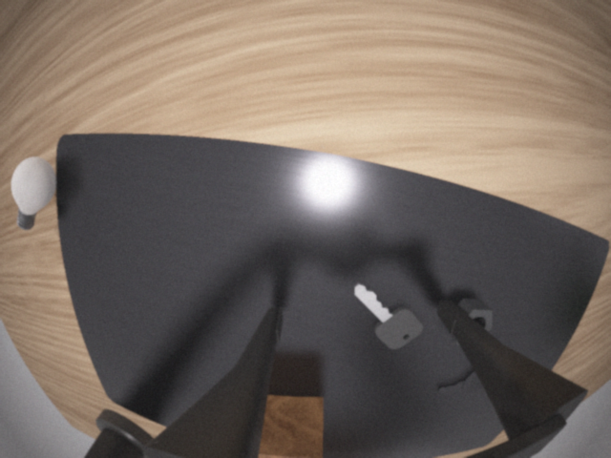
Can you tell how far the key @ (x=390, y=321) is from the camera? 134 millimetres
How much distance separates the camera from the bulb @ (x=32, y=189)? 99 millimetres
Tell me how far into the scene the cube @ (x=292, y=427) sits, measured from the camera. 131 millimetres
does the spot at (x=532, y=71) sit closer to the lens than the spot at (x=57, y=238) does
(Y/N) Y
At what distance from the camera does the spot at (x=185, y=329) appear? 148 millimetres
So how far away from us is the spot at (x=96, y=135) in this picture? 118 millimetres
